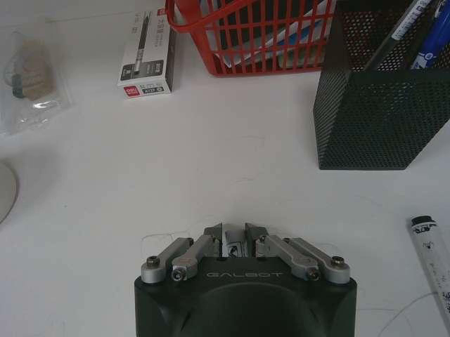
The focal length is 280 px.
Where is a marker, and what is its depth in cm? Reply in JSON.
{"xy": [436, 256], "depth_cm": 18.6}
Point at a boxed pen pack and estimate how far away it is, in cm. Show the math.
Position in the image: (148, 56)
Edges: (125, 48), (173, 50)
Span in pixels = √((173 − 125)² + (50 − 48)²) = 48 px
Actual span ≈ 5.9 cm
Distance from the camera = focal length × actual span / span in pixels = 280 × 5.9 / 48 = 34.4 cm
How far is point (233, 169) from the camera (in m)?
0.257
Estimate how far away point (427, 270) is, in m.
0.194
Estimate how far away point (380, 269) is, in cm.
19.9
